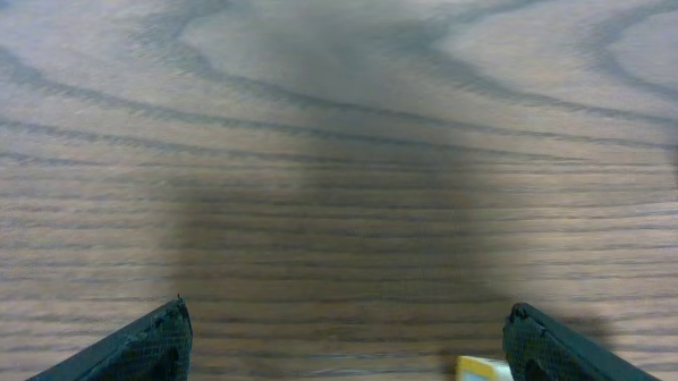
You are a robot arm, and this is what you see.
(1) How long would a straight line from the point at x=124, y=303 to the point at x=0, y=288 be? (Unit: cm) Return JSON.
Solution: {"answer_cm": 4.2}
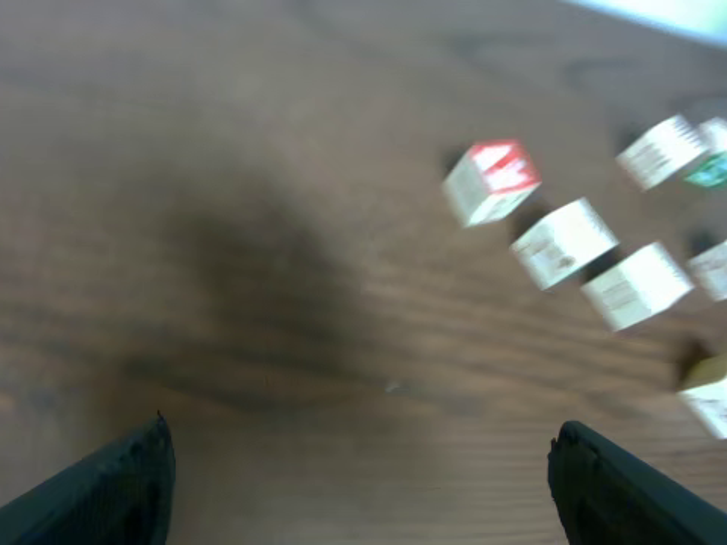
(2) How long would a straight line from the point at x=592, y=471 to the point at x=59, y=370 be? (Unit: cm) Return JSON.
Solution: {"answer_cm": 17.6}
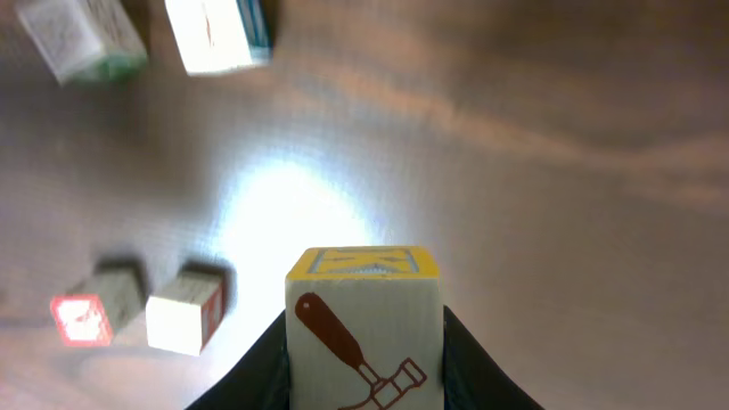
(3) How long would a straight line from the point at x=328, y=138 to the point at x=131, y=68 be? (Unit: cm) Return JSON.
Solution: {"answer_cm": 10.8}
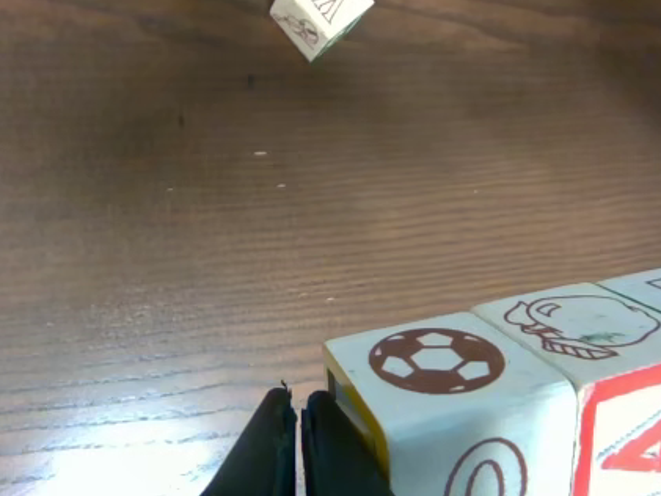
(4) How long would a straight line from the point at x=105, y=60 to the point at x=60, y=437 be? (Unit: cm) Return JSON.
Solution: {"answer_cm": 15.9}
